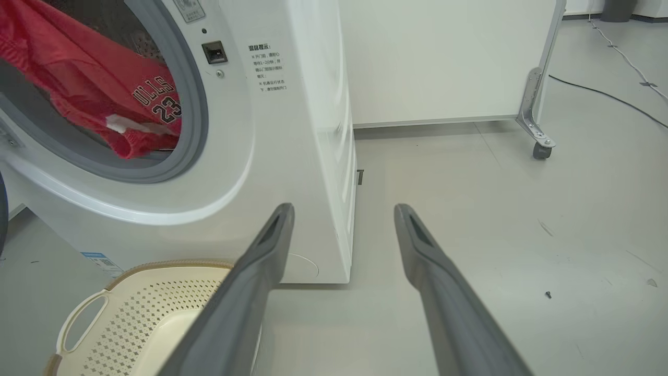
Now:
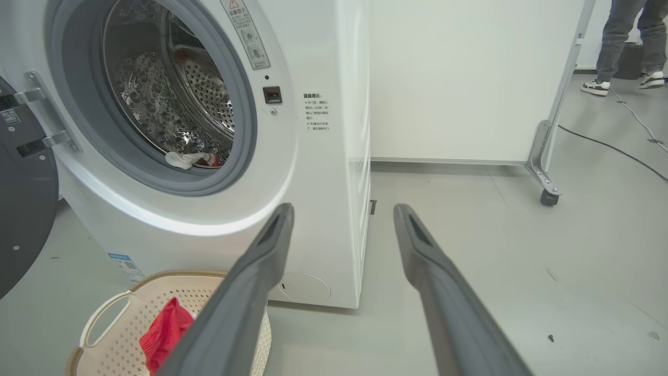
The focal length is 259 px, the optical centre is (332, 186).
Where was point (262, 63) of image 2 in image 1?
[195, 13]
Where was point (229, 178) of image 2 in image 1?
[187, 158]
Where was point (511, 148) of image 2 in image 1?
[499, 101]
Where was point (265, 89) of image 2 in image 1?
[204, 46]
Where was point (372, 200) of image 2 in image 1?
[359, 170]
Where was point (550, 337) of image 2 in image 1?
[547, 294]
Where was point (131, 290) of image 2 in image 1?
[107, 289]
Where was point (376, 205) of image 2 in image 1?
[362, 175]
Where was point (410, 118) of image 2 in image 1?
[393, 78]
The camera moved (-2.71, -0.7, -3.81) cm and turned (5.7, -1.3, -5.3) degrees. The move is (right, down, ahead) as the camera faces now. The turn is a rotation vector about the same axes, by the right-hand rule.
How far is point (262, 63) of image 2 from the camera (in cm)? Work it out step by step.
Same point in image 1: (195, 13)
Lens distortion: small
Corrected for the turn = (195, 13) rotated by (-5.7, 1.3, 5.3) degrees = (224, 39)
Parallax in x = 224 − 262 = -38 px
Pixels from centre = 224 − 332 = -108 px
Depth = (focal length × move right − pixels from centre × move ahead) ÷ parallax = (259 × (-2.71) − (-108) × (-3.81)) ÷ (-38) = (-701.89 − 411.48) ÷ (-38) = -1113.37 ÷ (-38) = 29.3 cm
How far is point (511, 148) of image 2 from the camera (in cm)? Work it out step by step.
Same point in image 1: (499, 101)
Lens distortion: small
Corrected for the turn = (499, 101) rotated by (-5.7, 1.3, 5.3) degrees = (509, 143)
Parallax in y = 143 − 148 = -5 px, too small to triangulate
Depth by eye ≈ 81.6 cm
